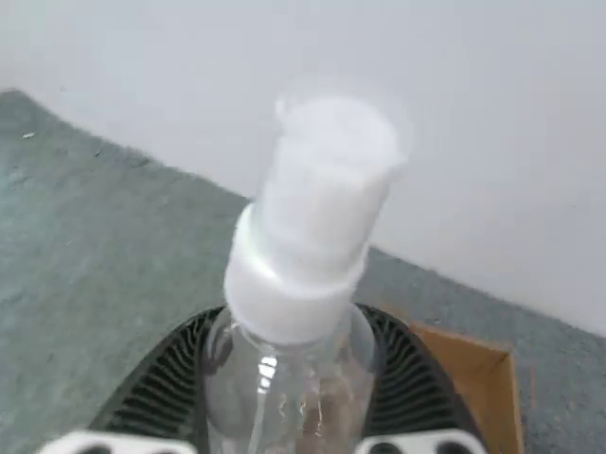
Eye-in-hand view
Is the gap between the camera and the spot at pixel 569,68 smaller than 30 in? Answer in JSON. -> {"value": true}
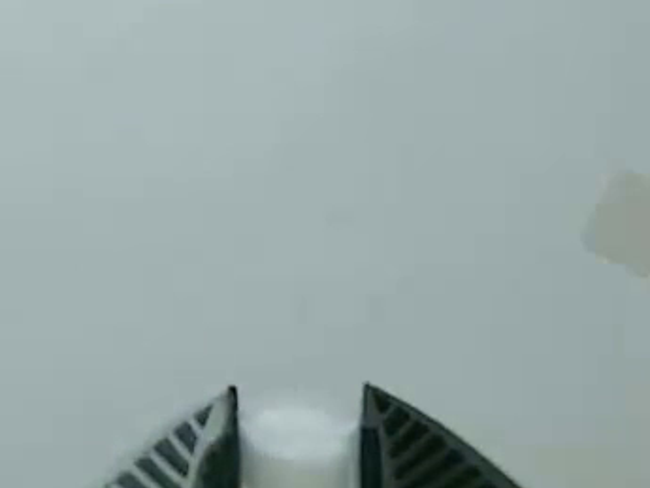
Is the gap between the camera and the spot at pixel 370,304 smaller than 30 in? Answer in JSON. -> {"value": true}
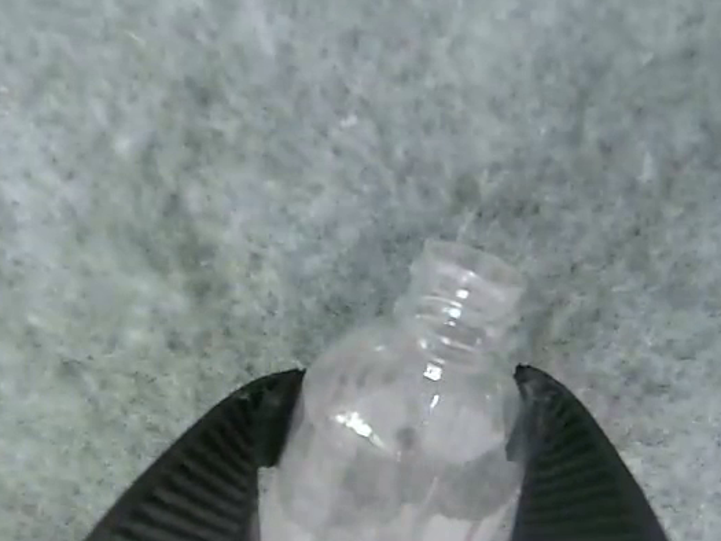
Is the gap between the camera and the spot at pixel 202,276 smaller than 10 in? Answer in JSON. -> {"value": true}
